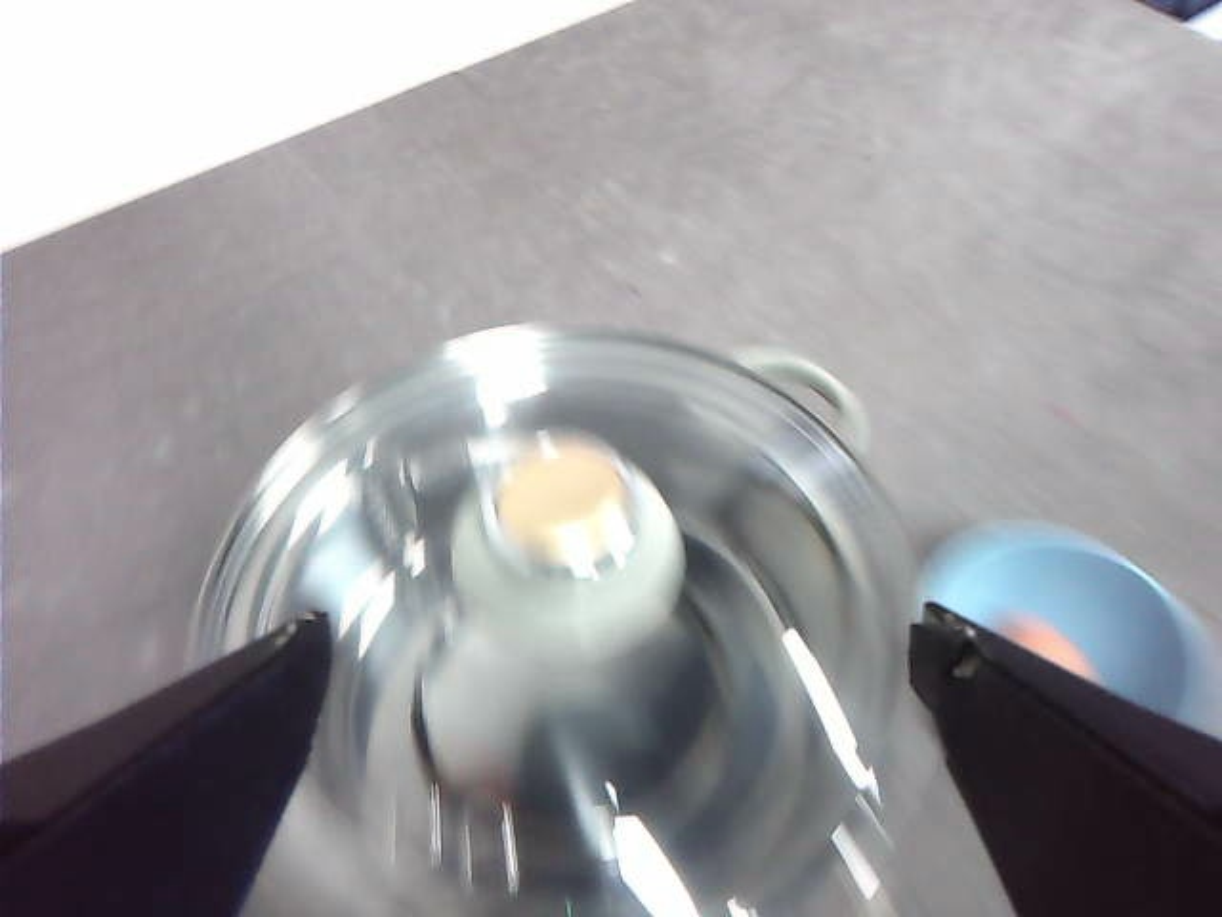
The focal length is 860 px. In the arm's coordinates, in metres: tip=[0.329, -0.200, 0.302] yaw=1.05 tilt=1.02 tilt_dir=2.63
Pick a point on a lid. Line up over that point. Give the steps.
Lid: pixel (608, 577)
Where the gripper would land: (629, 892)
Offset right in the picture ≈ -0.006 m
Offset up in the picture ≈ 0.073 m
Picture right, in the arm's axes = (cos(yaw), sin(yaw)) = (cos(1.05), sin(1.05)) = (0.498, 0.867)
Picture up, in the arm's axes = (-sin(yaw), cos(yaw)) = (-0.867, 0.498)
Move = offset right × picture right + offset up × picture up = -0.006 × (0.498, 0.867) + 0.073 × (-0.867, 0.498) = (-0.066, 0.031) m
Goal = tip + move = (0.329, -0.200) + (-0.066, 0.031) = (0.263, -0.169) m
Distance to move = √((-0.066)² + 0.031²) = 0.073 m
Lined up already (within 0.02 m)? 0.073 ≥ 0.02, so no
